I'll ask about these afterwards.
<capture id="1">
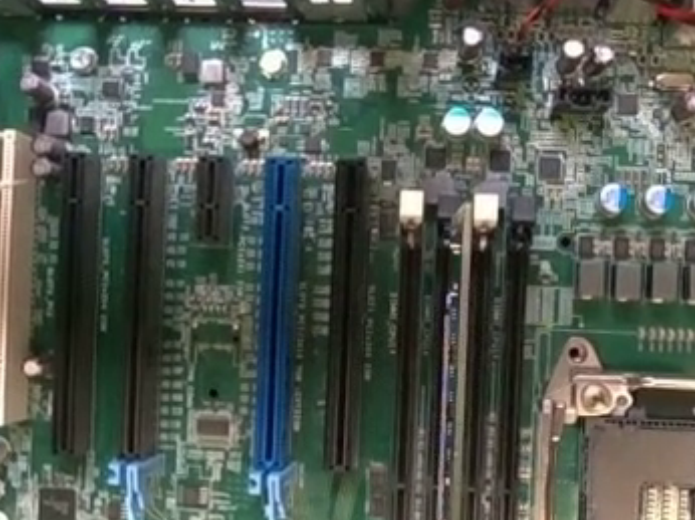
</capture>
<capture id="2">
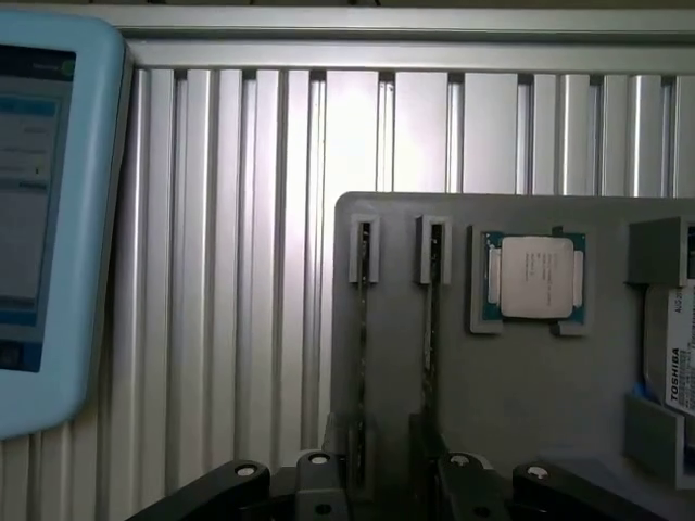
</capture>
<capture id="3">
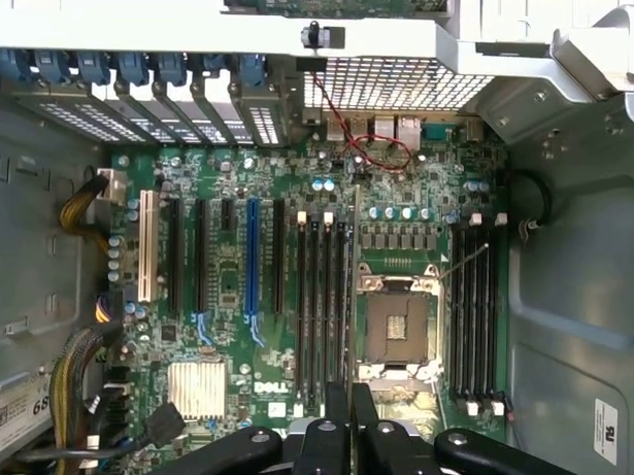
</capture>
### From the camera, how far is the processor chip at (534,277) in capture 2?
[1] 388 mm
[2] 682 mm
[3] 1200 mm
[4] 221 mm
4

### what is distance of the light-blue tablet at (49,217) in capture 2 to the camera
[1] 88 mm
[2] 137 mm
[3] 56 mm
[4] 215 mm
4

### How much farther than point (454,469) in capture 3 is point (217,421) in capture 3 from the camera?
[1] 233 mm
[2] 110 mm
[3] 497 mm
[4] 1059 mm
1

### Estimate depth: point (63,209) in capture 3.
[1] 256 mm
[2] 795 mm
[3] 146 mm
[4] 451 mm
1

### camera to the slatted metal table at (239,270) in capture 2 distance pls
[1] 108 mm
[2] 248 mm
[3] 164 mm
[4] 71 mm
2

